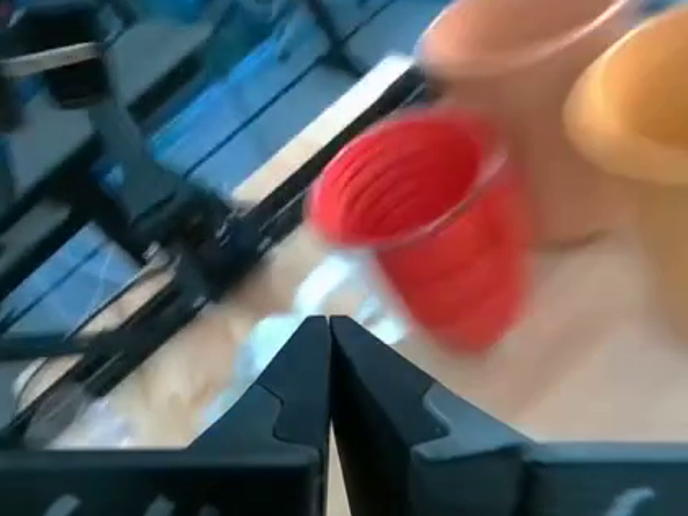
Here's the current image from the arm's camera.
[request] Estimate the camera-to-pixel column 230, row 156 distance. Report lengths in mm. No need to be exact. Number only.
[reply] 3028
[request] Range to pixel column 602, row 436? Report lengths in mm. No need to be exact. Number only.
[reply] 234
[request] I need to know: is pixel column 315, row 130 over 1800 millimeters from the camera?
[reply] No
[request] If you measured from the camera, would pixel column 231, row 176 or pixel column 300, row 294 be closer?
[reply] pixel column 300, row 294
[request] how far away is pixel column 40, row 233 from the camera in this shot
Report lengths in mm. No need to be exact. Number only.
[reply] 977
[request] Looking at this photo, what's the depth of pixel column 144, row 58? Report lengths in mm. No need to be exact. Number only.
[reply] 1083
